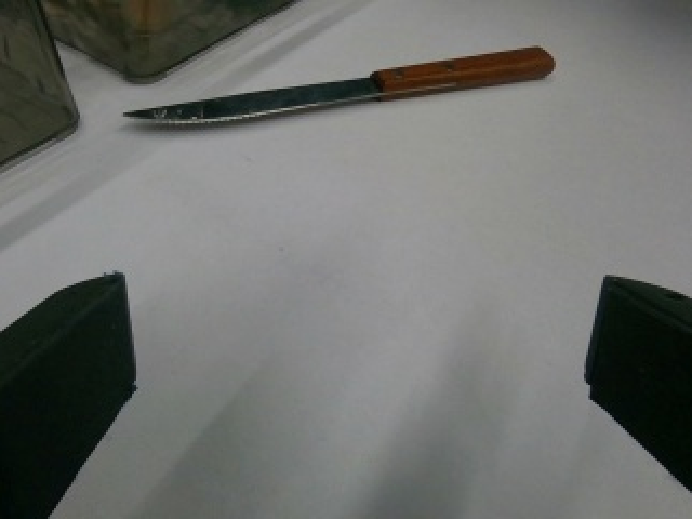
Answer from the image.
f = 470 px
Seen from the camera, pixel (424,197) lies at a depth of 7.0 inches.
Pixel (225,310) has a depth from the camera of 5.4 inches.
Seen from the camera, pixel (98,59) lies at a depth of 8.0 inches.
The straight-line distance between pixel (494,150) and pixel (225,310) is 5.2 inches.
Of the two, pixel (481,453) and pixel (494,150), the farther is pixel (494,150).
Seen from the camera, pixel (582,463) lies at a depth of 4.9 inches.
Going straight from pixel (98,59) to pixel (582,463) covers 9.3 inches.
